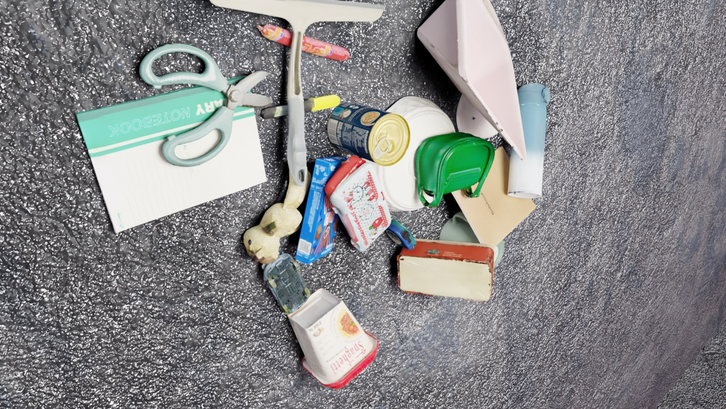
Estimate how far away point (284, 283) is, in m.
0.793
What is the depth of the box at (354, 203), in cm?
80.7
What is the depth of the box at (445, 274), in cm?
93.4
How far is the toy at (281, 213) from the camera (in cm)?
75.1
